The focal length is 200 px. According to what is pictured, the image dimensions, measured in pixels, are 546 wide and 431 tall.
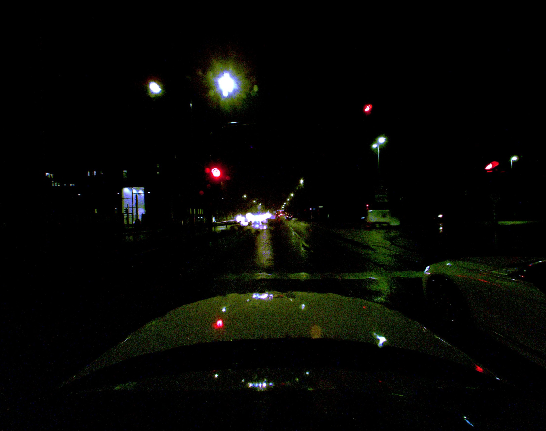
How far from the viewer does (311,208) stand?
52.9 meters

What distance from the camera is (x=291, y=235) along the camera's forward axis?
14961 millimetres

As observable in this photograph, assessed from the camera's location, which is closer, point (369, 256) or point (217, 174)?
point (369, 256)

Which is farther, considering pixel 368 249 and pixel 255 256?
pixel 368 249

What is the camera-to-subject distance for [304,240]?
12.0 m

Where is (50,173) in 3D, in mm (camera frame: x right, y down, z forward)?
(-3313, -593, 2991)

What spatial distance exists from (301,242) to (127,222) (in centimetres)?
2667

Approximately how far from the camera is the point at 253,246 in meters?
9.97

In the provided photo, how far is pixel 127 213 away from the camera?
88.6ft

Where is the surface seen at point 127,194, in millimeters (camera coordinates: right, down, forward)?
(-20379, -2702, 27860)

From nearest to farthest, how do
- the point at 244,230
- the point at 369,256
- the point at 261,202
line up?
the point at 369,256, the point at 244,230, the point at 261,202

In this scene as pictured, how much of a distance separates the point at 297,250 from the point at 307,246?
4.04 ft

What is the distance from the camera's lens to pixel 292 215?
57.3m

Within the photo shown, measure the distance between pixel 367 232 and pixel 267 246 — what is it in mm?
9250

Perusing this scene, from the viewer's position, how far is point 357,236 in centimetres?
1345

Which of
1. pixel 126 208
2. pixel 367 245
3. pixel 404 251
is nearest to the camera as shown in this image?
pixel 404 251

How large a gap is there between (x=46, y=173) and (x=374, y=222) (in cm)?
2089

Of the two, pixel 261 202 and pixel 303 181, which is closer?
pixel 261 202

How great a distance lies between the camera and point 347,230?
57.5ft

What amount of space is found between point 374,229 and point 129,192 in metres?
30.7

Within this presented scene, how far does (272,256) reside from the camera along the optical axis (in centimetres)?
766

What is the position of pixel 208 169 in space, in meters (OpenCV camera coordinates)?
(-2.94, -1.89, 8.79)

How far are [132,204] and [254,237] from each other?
916 inches
